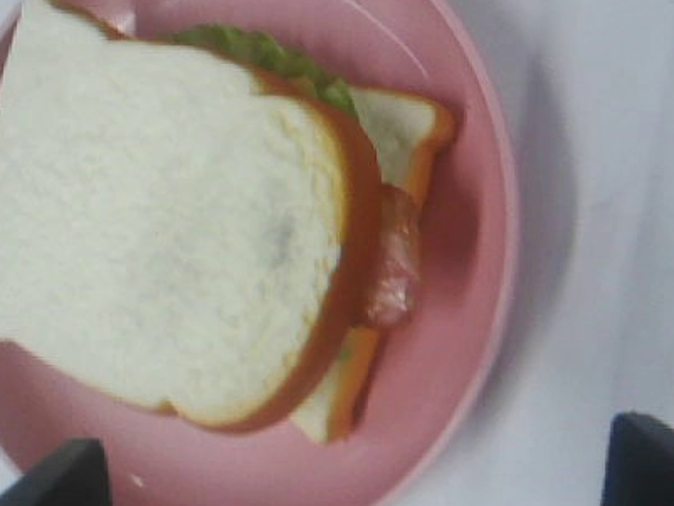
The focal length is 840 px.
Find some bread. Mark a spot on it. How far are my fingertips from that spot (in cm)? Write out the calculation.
Where the fingertips would meet: pixel (343, 487), depth ≈ 12.0 cm
Bread: pixel (163, 239), depth ≈ 22.5 cm
Ahead = object depth - fingertip depth = 22.5 - 12.0 = 10.5 cm
Right of the fingertips ≈ -4.8 cm
Down from the fingertips ≈ -3.9 cm
Distance = √(ahead² + right² + down²) = √(10.5² + (-4.8)² + (-3.9)²) = 12.2 cm
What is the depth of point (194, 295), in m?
0.221
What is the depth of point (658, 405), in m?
0.235
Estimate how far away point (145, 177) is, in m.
0.227
